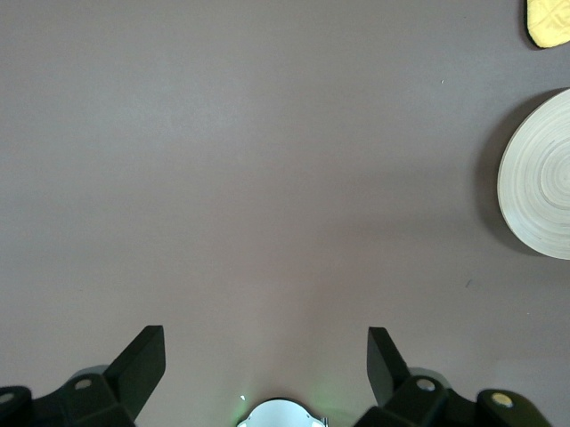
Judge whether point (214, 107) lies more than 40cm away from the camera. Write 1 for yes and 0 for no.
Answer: 1
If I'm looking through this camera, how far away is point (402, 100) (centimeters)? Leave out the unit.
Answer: 59.1
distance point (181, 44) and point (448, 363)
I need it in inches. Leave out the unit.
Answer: 31.3
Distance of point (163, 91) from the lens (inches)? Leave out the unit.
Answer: 23.5
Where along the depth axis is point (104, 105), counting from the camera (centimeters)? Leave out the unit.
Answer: 60.6
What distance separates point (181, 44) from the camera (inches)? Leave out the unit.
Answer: 22.8
